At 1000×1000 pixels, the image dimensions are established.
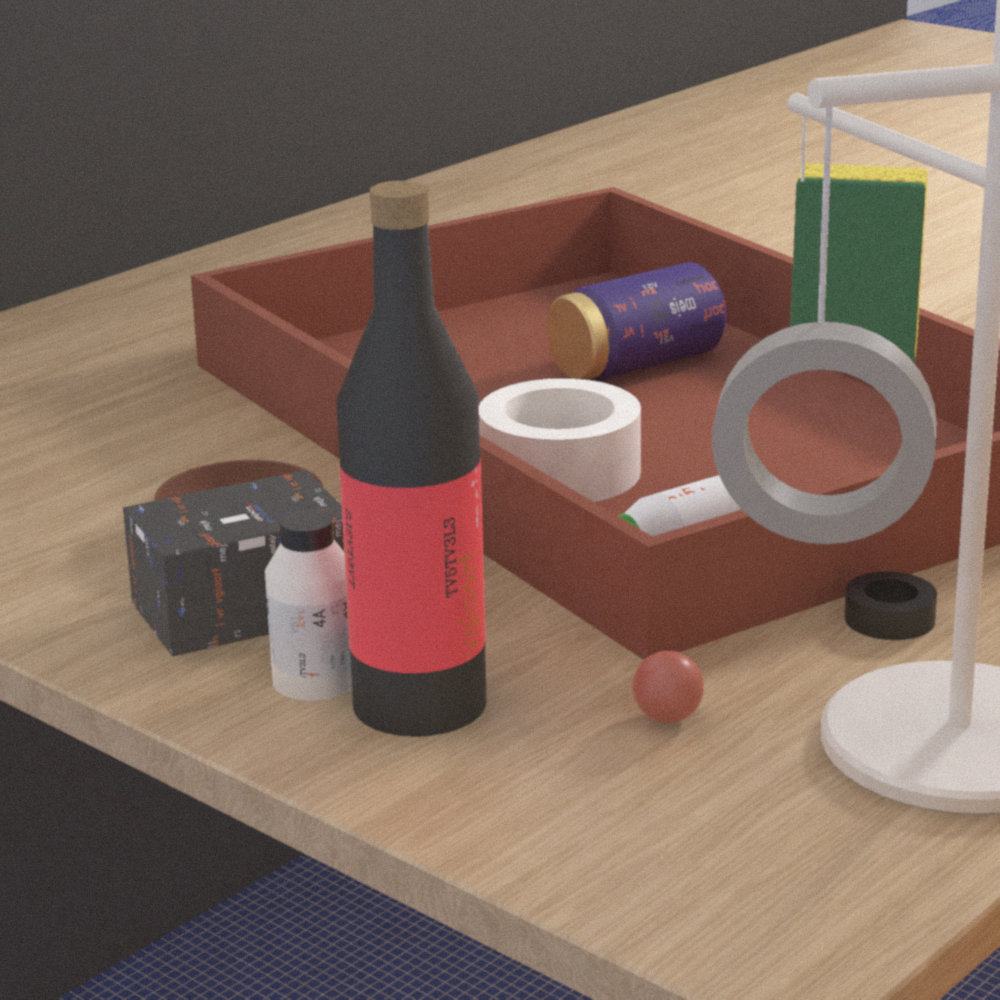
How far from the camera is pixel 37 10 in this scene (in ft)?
6.133

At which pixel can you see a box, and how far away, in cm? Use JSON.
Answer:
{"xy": [214, 557], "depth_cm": 133.7}

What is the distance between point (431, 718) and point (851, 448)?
0.480 meters

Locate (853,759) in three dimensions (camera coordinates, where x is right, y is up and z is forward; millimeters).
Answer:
(186, -137, 1201)

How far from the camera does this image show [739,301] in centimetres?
182.7

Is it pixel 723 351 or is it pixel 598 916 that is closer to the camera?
pixel 598 916

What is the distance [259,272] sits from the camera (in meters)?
1.785

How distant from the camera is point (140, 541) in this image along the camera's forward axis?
1.364m

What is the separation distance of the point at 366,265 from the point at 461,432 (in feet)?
2.171

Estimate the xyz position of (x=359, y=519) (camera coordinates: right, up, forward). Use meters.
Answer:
(-0.075, -0.010, 1.216)

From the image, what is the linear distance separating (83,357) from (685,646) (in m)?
0.677

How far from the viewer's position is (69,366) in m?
1.799

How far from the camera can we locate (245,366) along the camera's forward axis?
1717 millimetres

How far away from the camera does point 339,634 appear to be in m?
1.288

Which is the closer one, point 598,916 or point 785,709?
point 598,916

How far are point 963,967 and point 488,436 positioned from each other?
0.571 m

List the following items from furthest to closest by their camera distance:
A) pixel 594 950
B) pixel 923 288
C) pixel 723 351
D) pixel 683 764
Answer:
pixel 923 288 → pixel 723 351 → pixel 683 764 → pixel 594 950

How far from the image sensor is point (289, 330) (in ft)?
5.392
